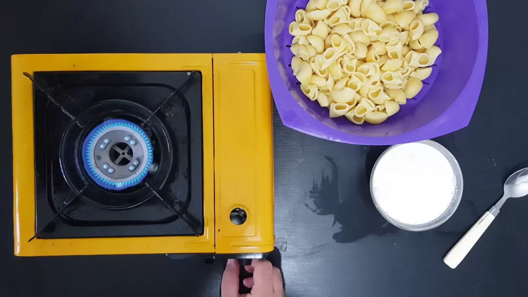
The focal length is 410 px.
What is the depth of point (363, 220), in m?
0.67
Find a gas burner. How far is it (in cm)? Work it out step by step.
Location: (111, 156)
Edge pixels: (60, 157), (174, 152)
Size in pixels = √((174 − 60)² + (157 − 152)²) = 114 px
Physical size ≈ 14.9 cm
Depth = focal length × physical size ÷ size in pixels = 410 × 14.9 ÷ 114 = 53.6 cm
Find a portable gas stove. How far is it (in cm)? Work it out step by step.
Location: (142, 153)
Edge pixels: (14, 151), (271, 157)
Size in pixels = √((271 − 14)² + (157 − 151)²) = 257 px
Physical size ≈ 33.9 cm
Depth = focal length × physical size ÷ size in pixels = 410 × 33.9 ÷ 257 = 54.1 cm
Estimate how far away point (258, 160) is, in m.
0.55
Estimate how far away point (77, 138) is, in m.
0.53
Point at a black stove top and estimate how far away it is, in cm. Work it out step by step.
Location: (163, 176)
Edge pixels: (35, 149), (201, 160)
Size in pixels = √((201 − 35)² + (160 − 149)²) = 166 px
Physical size ≈ 21.9 cm
Depth = focal length × physical size ÷ size in pixels = 410 × 21.9 ÷ 166 = 54.1 cm
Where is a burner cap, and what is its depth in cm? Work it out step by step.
Location: (117, 154)
Edge pixels: (95, 181), (139, 126)
Size in pixels = √((139 − 95)² + (181 − 126)²) = 70 px
Physical size ≈ 9.1 cm
Depth = focal length × physical size ÷ size in pixels = 410 × 9.1 ÷ 70 = 53.3 cm
